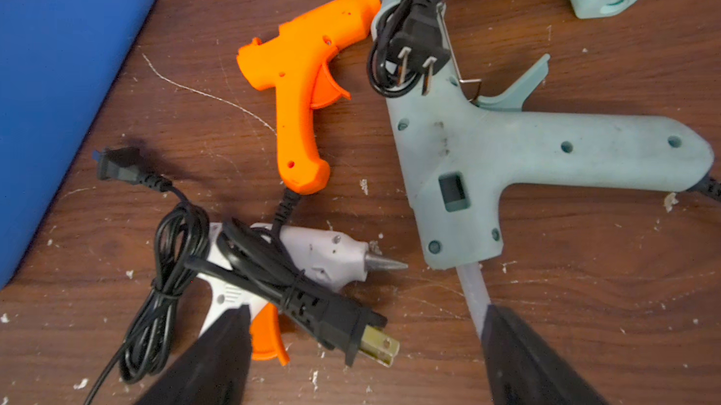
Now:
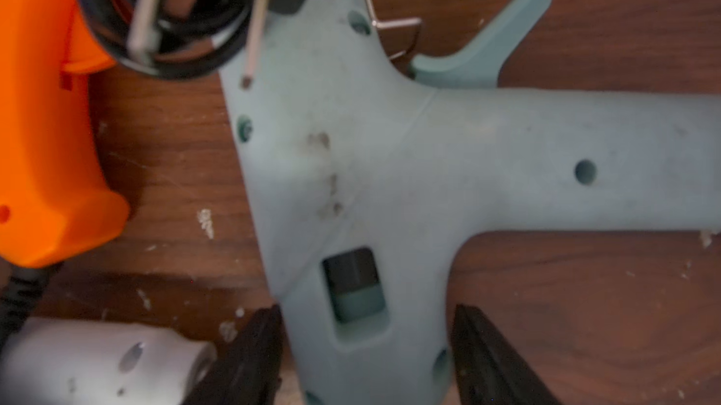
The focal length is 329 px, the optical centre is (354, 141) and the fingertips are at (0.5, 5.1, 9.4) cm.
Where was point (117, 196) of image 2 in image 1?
[328, 166]
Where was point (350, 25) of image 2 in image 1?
[450, 81]
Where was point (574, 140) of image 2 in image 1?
[560, 132]
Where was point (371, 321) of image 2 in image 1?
[461, 202]
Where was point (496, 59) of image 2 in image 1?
[520, 98]
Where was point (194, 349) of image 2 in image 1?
[363, 242]
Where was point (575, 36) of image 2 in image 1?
[570, 90]
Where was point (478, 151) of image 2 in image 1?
[508, 134]
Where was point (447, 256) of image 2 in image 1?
[498, 186]
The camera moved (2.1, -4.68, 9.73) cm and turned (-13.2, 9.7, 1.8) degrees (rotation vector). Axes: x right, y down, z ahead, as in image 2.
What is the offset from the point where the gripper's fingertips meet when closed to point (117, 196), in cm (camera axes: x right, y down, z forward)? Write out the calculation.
Match in image 1: (328, 166)
Lens distortion: small
With the camera's turn undone = (328, 166) rotated by (13.2, -9.7, -1.8) degrees = (270, 91)
Disparity in x = 270 - 117 = 153 px
Pixels from centre = 270 - 354 = -84 px
Depth = (focal length × move right - pixels from centre × move ahead) / disparity = (329 × 2.1 - (-84) × 9.73) / 153 = (690.9 - (-817.32)) / 153 = 1508.22 / 153 = 9.9 cm
Right of the camera = (x - centre x) × depth / focal length = (117 - 354) × 9.9 / 329 = -7.1 cm
Down from the camera = (y - centre y) × depth / focal length = (196 - 141) × 9.9 / 329 = 1.7 cm
From the fingertips = (right, down, depth) - fingertips = (-7.1, 1.7, 9.9) - (0.5, 5.1, 9.4) = (-7.6, -3.4, 0.5) cm
Between the fingers? no
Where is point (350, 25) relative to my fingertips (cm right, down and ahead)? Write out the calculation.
Match in image 1: (450, 81)
Lens distortion: small
With the camera's turn undone = (450, 81) rotated by (13.2, -9.7, -1.8) degrees = (393, -1)
Disparity in x = 393 - 350 = 43 px
Pixels from centre = 393 - 354 = 39 px
Depth = (focal length × move right - pixels from centre × move ahead) / disparity = (329 × 2.1 - 39 × 9.73) / 43 = (690.9 - 379.47) / 43 = 311.43 / 43 = 7.2 cm
Right of the camera ≈ -0.1 cm
Down from the camera ≈ -2.4 cm
From the fingertips = (right, down, depth) - fingertips = (-0.1, -2.4, 7.2) - (0.5, 5.1, 9.4) = (-0.6, -7.5, -2.2) cm
Between the fingers? no
